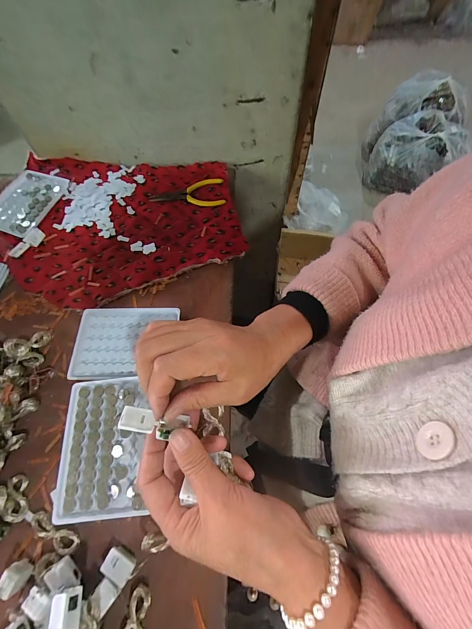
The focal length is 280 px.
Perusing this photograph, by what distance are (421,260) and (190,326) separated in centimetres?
20.4

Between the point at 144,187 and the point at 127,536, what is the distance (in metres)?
0.478

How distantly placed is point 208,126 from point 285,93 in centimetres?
12.6

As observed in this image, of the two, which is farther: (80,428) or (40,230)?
(40,230)

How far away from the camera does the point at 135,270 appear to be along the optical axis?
0.393m

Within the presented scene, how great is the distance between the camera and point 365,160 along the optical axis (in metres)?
1.591

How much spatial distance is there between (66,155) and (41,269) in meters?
0.230

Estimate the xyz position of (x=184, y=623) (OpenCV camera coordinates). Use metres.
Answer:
(-0.045, 0.272, 0.245)

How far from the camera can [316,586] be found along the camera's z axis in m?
0.182

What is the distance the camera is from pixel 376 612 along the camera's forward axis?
18.1 cm

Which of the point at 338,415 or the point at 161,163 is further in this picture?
the point at 161,163

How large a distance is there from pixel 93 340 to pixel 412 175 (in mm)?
1599

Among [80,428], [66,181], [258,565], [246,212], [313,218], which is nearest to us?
[258,565]

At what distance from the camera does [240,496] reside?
20.1 cm

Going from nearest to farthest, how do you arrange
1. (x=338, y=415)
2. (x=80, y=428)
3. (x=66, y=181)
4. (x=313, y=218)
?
(x=338, y=415) → (x=80, y=428) → (x=66, y=181) → (x=313, y=218)

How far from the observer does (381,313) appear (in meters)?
0.245

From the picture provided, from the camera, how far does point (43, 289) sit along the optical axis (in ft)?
1.306

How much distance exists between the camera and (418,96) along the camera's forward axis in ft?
5.000

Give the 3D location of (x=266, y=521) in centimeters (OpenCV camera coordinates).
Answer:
(2.2, 14.5, 19.4)

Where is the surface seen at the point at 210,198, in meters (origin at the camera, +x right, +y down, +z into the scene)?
(-0.042, -0.190, 0.454)

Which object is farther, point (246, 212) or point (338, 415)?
point (246, 212)

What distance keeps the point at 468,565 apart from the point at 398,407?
87mm

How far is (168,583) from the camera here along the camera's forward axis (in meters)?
0.256
